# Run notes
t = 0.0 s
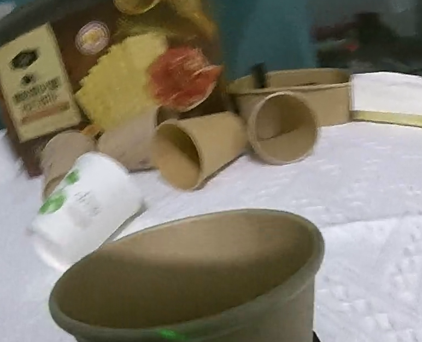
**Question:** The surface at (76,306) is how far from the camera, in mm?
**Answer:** 81 mm

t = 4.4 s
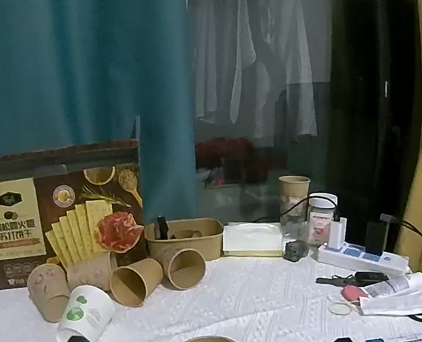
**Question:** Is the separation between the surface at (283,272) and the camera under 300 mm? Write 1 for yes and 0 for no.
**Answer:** 0

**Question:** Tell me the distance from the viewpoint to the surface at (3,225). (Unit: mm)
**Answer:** 537 mm

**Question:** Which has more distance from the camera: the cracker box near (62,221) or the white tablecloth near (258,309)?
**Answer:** the cracker box

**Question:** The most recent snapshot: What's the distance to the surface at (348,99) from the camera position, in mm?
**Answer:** 1241 mm

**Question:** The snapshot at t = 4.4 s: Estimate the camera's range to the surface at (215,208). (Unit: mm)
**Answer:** 1145 mm

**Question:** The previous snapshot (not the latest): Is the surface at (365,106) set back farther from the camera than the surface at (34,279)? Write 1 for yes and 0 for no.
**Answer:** 1

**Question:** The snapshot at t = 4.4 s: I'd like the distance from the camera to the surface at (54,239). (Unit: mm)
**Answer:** 572 mm

